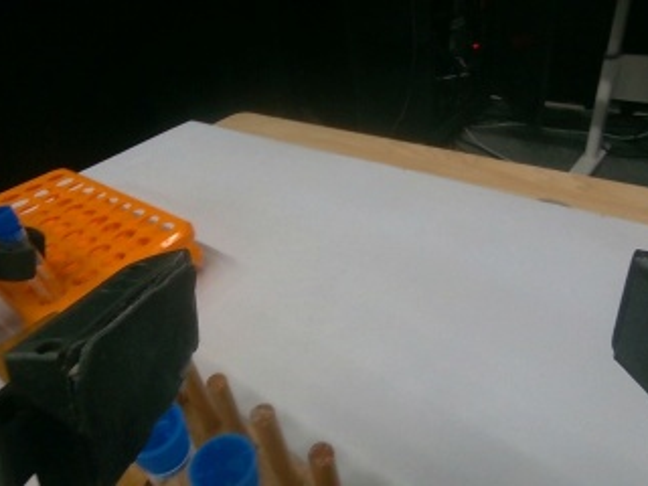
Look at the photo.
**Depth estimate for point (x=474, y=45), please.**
about 195.6 centimetres

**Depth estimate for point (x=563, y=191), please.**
about 43.1 centimetres

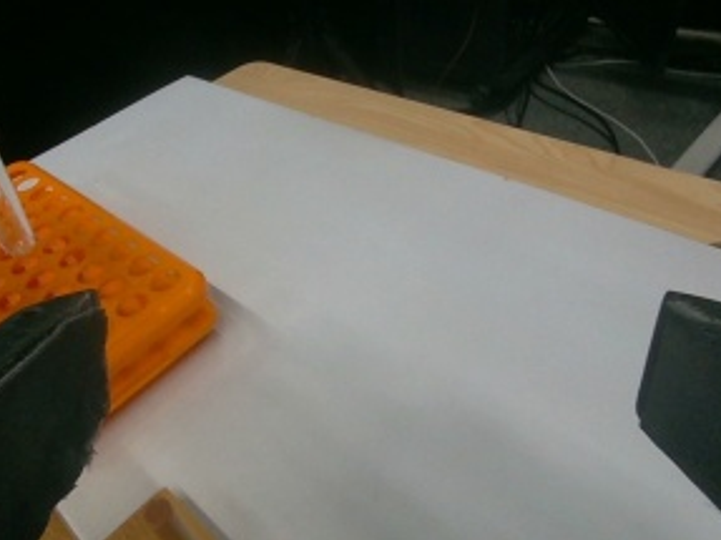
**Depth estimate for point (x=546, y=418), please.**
about 26.9 centimetres

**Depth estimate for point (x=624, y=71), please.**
about 182.4 centimetres

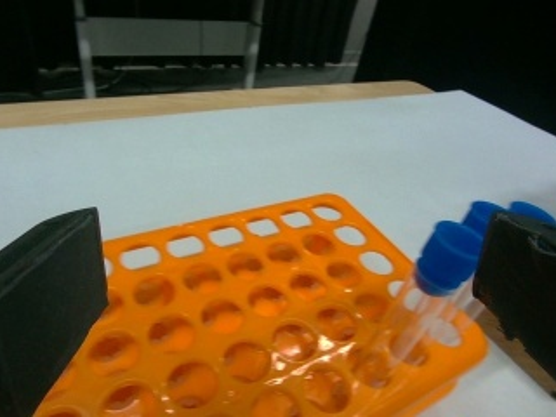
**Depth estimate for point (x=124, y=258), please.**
about 18.0 centimetres

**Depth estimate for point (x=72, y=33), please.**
about 180.2 centimetres

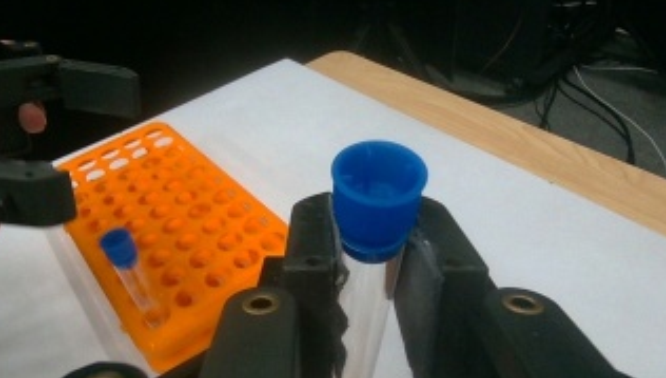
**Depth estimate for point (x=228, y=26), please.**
about 118.1 centimetres

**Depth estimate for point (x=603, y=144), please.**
about 147.1 centimetres

